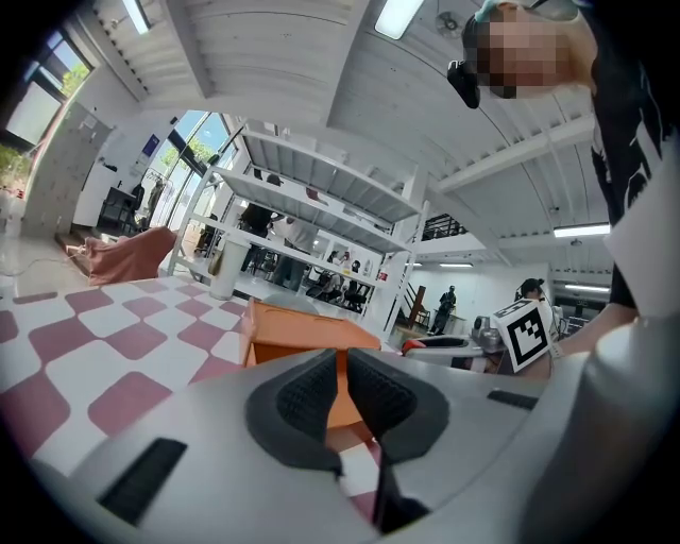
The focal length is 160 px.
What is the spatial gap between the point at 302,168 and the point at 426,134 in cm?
156.5

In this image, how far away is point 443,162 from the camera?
174.2 cm

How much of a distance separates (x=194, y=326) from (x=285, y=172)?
190.0 centimetres

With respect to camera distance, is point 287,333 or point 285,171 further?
point 285,171

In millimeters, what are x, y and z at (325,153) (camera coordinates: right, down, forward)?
(-640, -5248, 6144)

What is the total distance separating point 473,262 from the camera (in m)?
4.176

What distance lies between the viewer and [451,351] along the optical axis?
0.169m

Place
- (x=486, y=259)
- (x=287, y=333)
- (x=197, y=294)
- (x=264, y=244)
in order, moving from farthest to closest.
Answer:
(x=486, y=259), (x=264, y=244), (x=197, y=294), (x=287, y=333)

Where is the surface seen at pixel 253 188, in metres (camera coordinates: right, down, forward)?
(-0.783, -0.753, 1.251)

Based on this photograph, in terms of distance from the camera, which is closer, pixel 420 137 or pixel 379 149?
pixel 420 137

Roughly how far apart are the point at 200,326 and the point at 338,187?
5.705 feet

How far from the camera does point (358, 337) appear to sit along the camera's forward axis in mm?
331

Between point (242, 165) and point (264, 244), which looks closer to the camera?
point (264, 244)

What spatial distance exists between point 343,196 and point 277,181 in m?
0.879

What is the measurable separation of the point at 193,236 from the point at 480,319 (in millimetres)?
6649

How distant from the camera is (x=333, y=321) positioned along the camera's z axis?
1.270ft

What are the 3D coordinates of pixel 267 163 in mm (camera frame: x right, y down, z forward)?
(-805, -1205, 1485)

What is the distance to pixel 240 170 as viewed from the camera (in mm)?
5511

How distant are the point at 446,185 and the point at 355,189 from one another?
1523 mm

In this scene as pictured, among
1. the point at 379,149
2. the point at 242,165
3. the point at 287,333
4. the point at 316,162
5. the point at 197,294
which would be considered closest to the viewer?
the point at 287,333

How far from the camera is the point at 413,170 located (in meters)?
2.050

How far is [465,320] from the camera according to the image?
12.551ft

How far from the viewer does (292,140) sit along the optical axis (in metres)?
5.695
